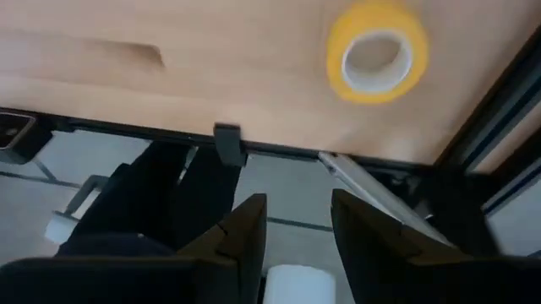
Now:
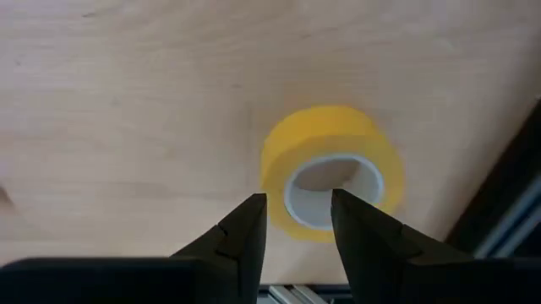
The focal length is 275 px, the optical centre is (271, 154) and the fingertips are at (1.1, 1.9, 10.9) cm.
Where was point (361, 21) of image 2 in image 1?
out of view
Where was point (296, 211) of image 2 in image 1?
[351, 79]
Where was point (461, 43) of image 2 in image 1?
out of view
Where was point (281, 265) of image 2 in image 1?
[331, 135]
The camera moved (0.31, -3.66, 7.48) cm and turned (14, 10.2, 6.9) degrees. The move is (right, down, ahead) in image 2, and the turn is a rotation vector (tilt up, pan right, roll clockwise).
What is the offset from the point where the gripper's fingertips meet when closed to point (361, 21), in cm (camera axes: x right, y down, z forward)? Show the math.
Same point in image 1: out of view, so can't triangulate
Estimated depth ≈ 10.0 cm
Right of the camera = (x - centre x) * depth / focal length = (361 - 271) * 10.0 / 275 = 3.3 cm
Down from the camera = (y - centre y) * depth / focal length = (21 - 154) * 10.0 / 275 = -4.8 cm
From the fingertips = (right, down, depth) - fingertips = (3.3, -4.8, 10.0) - (1.1, 1.9, 10.9) = (2.2, -6.7, -0.9) cm
Between the fingers? no
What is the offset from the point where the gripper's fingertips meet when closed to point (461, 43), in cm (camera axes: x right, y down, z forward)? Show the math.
Same point in image 1: out of view, so can't triangulate
Estimated depth ≈ 10.6 cm
Right of the camera = (x - centre x) * depth / focal length = (461 - 271) * 10.6 / 275 = 7.3 cm
Down from the camera = (y - centre y) * depth / focal length = (43 - 154) * 10.6 / 275 = -4.3 cm
From the fingertips = (right, down, depth) - fingertips = (7.3, -4.3, 10.6) - (1.1, 1.9, 10.9) = (6.2, -6.2, -0.3) cm
Between the fingers? no
